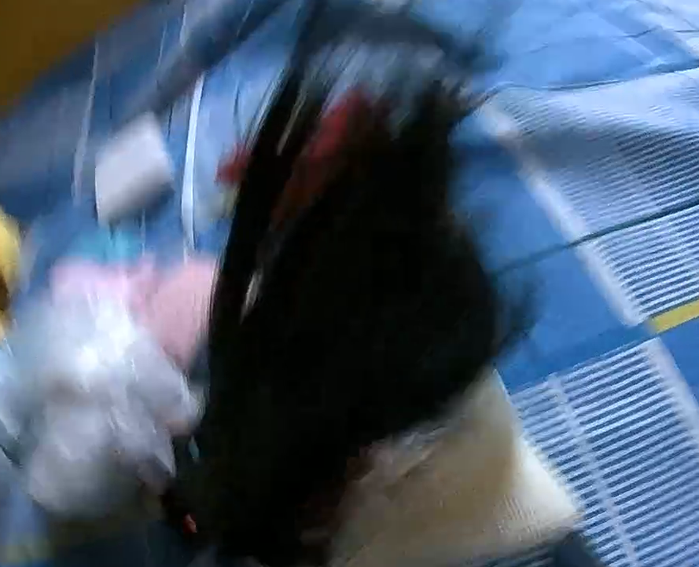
depth of the point at (611,93) relative to the point at (49,383), how much more
Give it in millimetres.
=> 100 millimeters
the depth at the point at (215,78)? Give it in millimetres.
=> 401 millimeters
So which is further, the point at (393,428) or the point at (636,443)?
=> The point at (636,443)
